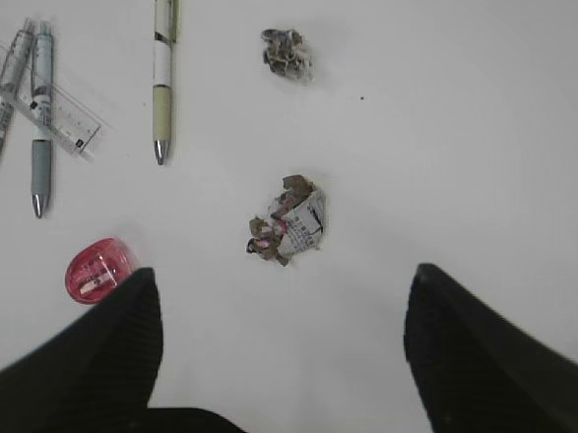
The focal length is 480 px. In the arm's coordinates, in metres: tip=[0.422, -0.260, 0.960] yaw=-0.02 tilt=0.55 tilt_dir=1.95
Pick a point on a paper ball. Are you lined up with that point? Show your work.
Paper ball: at (292, 220)
Spot straight below the gripper: (342, 241)
Gap right in the image ≈ -0.028 m
Gap up in the image ≈ 0.012 m
Image right, in the arm's axes = (cos(yaw), sin(yaw)) = (cos(-0.02), sin(-0.02)) = (1.000, -0.020)
Image up, in the arm's axes = (-sin(yaw), cos(yaw)) = (0.020, 1.000)
Move = gap right * image right + gap up * image up = -0.028 * (1.000, -0.020) + 0.012 * (0.020, 1.000) = (-0.028, 0.013) m
Goal = tip + move = (0.422, -0.260) + (-0.028, 0.013) = (0.394, -0.247) m
Distance to move = sqrt((-0.028)^2 + 0.013^2) = 0.031 m
Lined up (within 0.02 m)? 0.031 >= 0.02, so no
